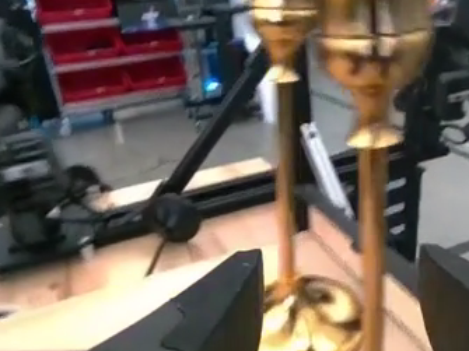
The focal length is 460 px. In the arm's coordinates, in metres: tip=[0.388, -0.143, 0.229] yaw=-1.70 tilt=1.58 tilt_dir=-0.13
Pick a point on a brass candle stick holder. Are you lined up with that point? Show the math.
Brass candle stick holder: at (310, 343)
Spot straight below the gripper: (345, 267)
Offset right in the image ≈ -0.013 m
Offset up in the image ≈ 0.062 m, after correcting for the viewing angle (in raw pixels, the point is below the landing spot)
Image right, in the arm's axes = (cos(yaw), sin(yaw)) = (cos(-1.70), sin(-1.70)) = (-0.129, -0.992)
Image up, in the arm's axes = (-sin(yaw), cos(yaw)) = (0.992, -0.129)
Move = offset right × image right + offset up × image up = -0.013 × (-0.129, -0.992) + 0.062 × (0.992, -0.129) = (0.063, 0.005) m
New position = tip + move = (0.388, -0.143) + (0.063, 0.005) = (0.451, -0.138) m
Distance to move = √(0.063² + 0.005²) = 0.063 m
Lined up (within 0.02 m)? 0.063 ≥ 0.02, so no
